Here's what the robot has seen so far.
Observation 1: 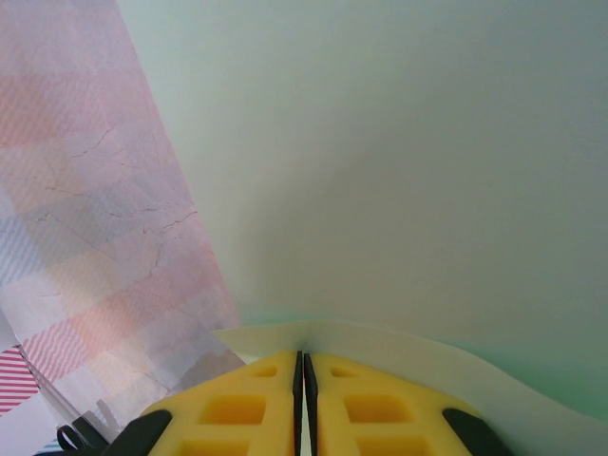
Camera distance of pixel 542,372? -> I'd say 0.06 m.
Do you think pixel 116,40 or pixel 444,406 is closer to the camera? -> The nearer one is pixel 444,406.
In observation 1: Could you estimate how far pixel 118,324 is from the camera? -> The depth is 0.18 m.
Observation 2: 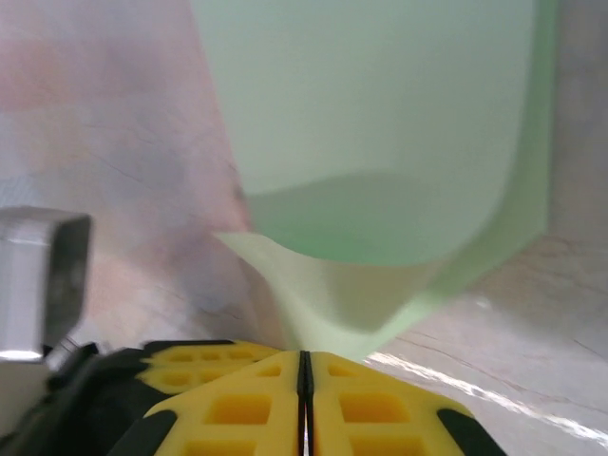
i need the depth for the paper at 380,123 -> Looks like 0.10 m.
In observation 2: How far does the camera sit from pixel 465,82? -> Its depth is about 0.08 m.
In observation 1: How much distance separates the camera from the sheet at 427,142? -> About 0.05 m.
